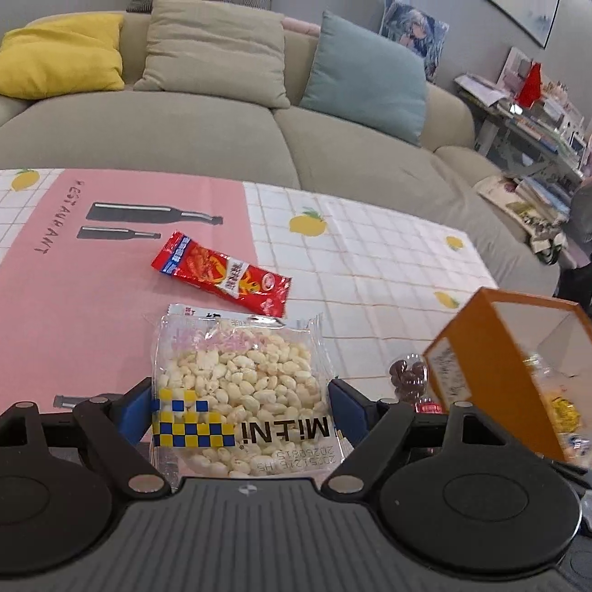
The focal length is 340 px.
<question>Going from the top of the image toward the bottom, which do you get to later: the red snack packet seen at (220, 273) or the bottle seen at (409, 378)?</question>
<answer>the bottle</answer>
<question>Copying the photo's arrangement of the red snack packet seen at (220, 273) and the bottle seen at (409, 378) onto a shelf, which side would the bottle seen at (409, 378) occupy, right or left?</question>
<answer>right</answer>
<question>If the robot collected items in top-down order as shown in the photo, which of the red snack packet seen at (220, 273) or the bottle seen at (409, 378) would be collected later?</question>
<answer>the bottle</answer>
<question>If the bottle seen at (409, 378) were spun around to face directly toward the red snack packet seen at (220, 273), which side of the picture would it be facing, right or left?</question>
<answer>left</answer>
<question>Laying a cloth over one half of the frame, left or right, which half leaves the part of the orange box seen at (473, 364) uncovered?</question>
<answer>left</answer>
<question>Dragging the orange box seen at (473, 364) to the left in the image: away from the centre or toward the centre?</question>
<answer>toward the centre</answer>
